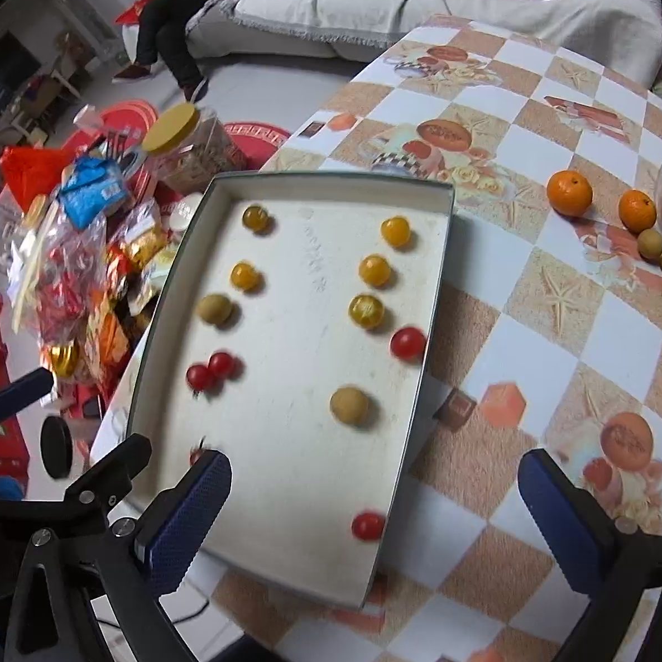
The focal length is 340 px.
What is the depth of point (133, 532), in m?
0.06
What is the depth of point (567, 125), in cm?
24.7
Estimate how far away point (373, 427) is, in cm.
22.0
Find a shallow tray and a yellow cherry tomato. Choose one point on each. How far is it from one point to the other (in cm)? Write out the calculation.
Shallow tray: at (305, 471), depth ≈ 22.0 cm
Yellow cherry tomato: at (364, 310), depth ≈ 21.5 cm
Gap across the image ≈ 11.4 cm
Depth gap = 22.0 - 21.5 = 0.5 cm
Straight-line distance = √(gap across the image² + depth gap²) = √(11.4² + 0.5²) = 11.4 cm
